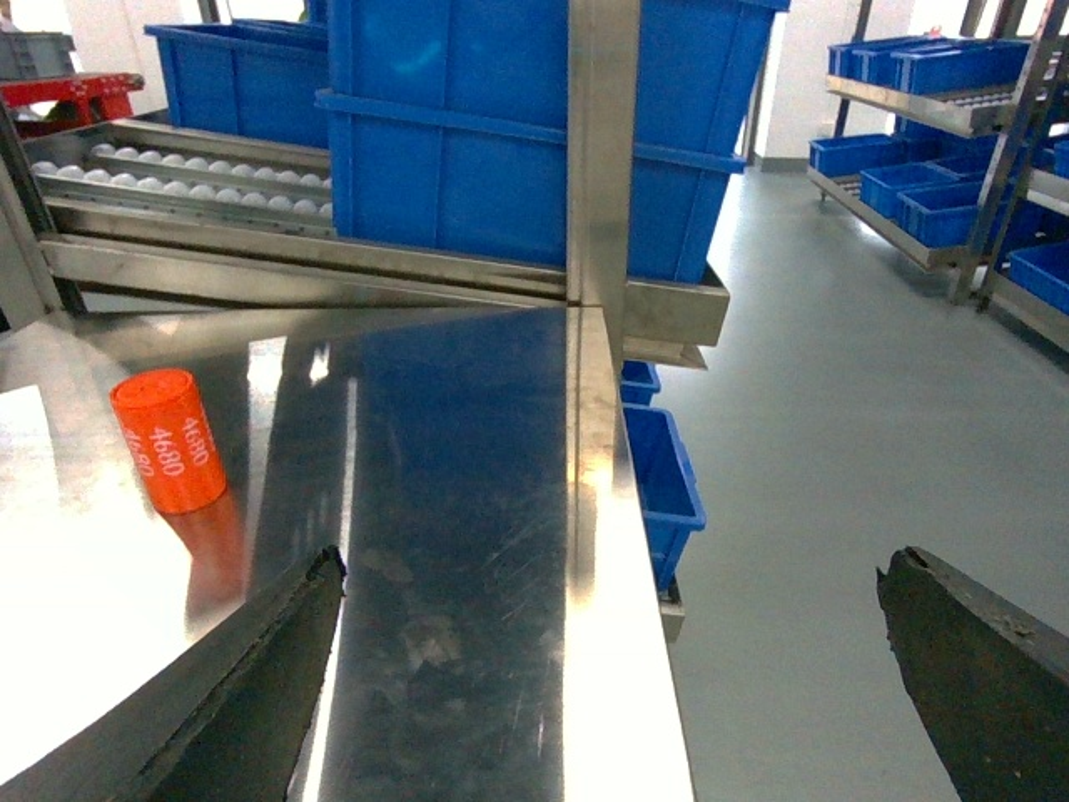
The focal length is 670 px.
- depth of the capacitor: 404 mm.
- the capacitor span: 95 mm.
